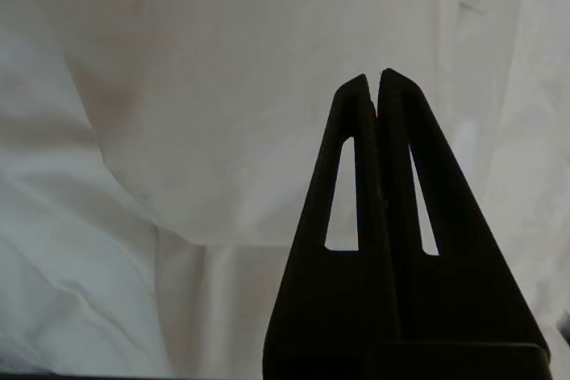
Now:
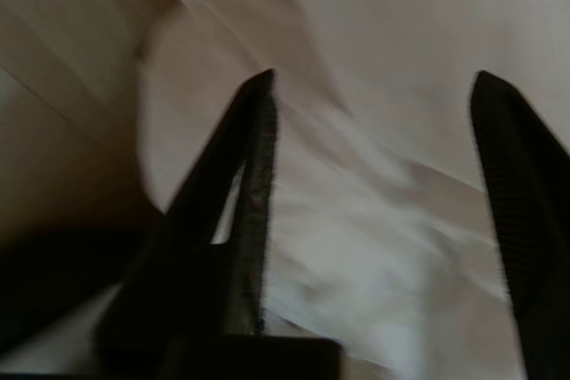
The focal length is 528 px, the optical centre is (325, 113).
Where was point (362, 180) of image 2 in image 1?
out of view
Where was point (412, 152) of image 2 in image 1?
[42, 81]
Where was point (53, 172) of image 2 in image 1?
out of view
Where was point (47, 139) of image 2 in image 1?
out of view
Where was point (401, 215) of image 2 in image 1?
[30, 173]
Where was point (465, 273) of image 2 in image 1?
[163, 265]
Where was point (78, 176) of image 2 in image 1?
out of view
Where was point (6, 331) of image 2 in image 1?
out of view
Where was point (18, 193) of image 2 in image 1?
out of view
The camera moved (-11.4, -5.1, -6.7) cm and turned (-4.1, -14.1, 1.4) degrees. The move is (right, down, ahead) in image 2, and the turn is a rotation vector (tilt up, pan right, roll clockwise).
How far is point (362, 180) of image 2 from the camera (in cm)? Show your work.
In image 1: out of view, so can't triangulate
Depth ≈ 30.1 cm
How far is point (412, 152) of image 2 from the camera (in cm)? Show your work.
In image 1: (42, 81)
Lens distortion: small
Without the rotation = (42, 81) rotated by (4.1, 14.1, -1.4) degrees = (190, 52)
Shift in x = 190 - 412 = -222 px
Pixels from centre = 190 - 325 = -135 px
Depth = (focal length · move right - pixels from centre · move ahead) / shift = (528 · (-11.4) - (-135) · (-6.7)) / (-222) = (-6019.2 - 904.5) / (-222) = -6923.7 / (-222) = 31.2 cm
